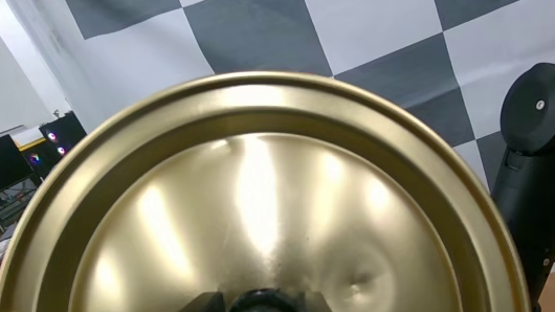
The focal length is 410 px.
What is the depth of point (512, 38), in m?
0.537
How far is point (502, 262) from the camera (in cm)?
14.1
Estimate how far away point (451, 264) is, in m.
0.148
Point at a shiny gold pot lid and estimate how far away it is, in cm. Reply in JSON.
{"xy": [234, 184], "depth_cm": 15.0}
